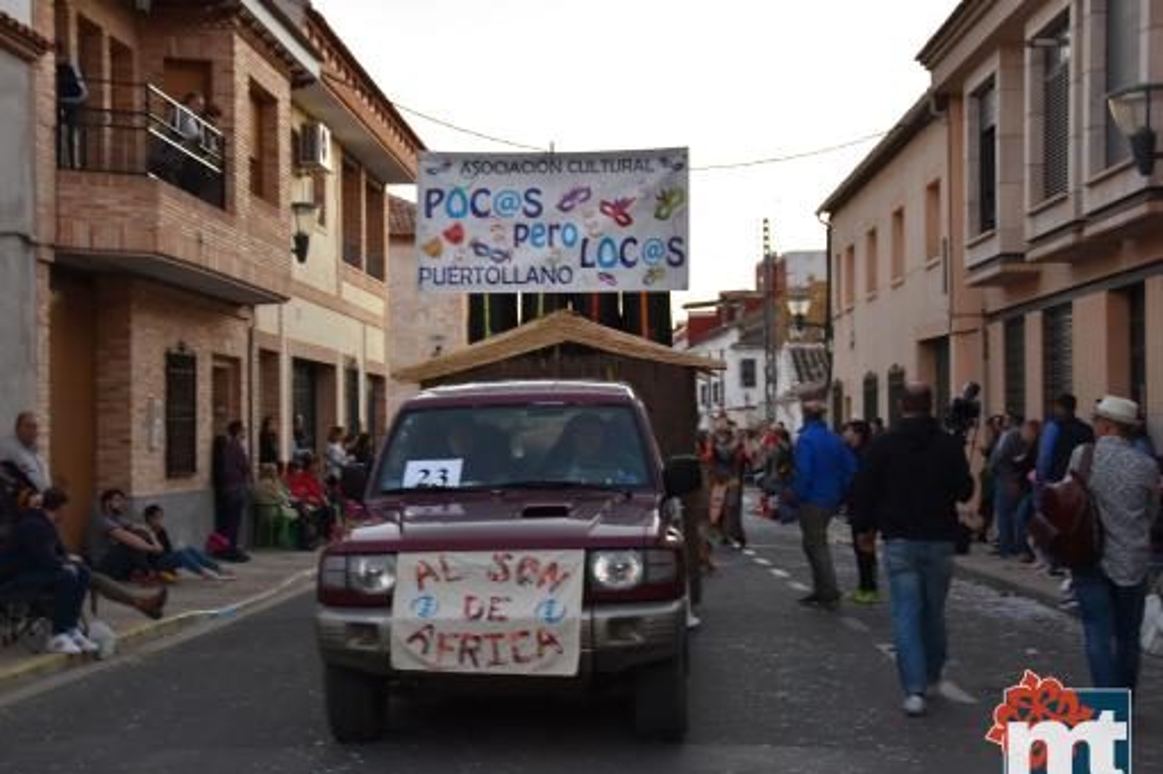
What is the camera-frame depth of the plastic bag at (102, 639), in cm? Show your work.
Edges: (94, 619), (111, 656)
Physical size parallel to the image plane ≈ 30.0 cm
Size in the image = √((111 - 94)² + (656 - 619)²) = 41 px
Focal length ≈ 1530 px
Depth = focal length × physical size / size in the image = 1530 × 30.0 / 41 = 1119.5 cm
